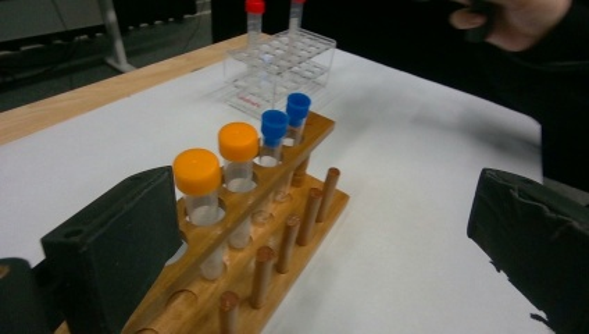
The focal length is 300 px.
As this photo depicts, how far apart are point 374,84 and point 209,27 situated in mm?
2264

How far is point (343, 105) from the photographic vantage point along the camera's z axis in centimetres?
45.5

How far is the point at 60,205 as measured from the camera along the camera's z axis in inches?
10.14

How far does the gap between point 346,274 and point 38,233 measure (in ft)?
0.811

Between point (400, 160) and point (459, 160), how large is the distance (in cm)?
8.2

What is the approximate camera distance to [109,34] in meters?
1.563

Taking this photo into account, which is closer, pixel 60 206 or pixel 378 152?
pixel 60 206

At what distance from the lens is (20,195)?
0.260 metres

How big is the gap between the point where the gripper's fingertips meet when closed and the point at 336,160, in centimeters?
24.4

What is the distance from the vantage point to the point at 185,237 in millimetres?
155

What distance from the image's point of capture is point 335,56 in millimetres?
601

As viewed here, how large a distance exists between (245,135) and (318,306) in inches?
5.60

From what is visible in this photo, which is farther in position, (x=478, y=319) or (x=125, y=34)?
(x=125, y=34)

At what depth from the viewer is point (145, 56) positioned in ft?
6.167

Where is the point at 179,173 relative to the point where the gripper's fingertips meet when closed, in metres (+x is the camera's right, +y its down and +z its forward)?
(-0.059, -0.005, 0.017)

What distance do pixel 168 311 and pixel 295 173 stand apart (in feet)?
0.490

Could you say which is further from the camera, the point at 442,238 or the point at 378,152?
the point at 378,152

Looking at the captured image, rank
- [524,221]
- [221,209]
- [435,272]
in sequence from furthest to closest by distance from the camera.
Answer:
[435,272] → [221,209] → [524,221]

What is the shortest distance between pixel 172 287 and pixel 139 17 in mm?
2536

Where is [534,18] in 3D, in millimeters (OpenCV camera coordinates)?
(226, -140, 283)

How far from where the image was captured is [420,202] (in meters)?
0.318

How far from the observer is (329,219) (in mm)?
268

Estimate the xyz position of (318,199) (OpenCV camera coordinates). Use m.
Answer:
(0.017, 0.022, 0.208)

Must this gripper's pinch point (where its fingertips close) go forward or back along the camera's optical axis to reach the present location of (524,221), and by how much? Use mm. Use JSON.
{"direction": "back", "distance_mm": 45}

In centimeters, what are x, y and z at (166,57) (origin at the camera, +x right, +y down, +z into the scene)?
(-81.6, -69.5, 190.5)

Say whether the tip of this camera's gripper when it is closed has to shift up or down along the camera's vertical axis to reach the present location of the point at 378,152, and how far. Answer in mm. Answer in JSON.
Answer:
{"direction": "up", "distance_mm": 26}

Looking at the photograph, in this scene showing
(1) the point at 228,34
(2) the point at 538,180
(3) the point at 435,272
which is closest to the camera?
(3) the point at 435,272
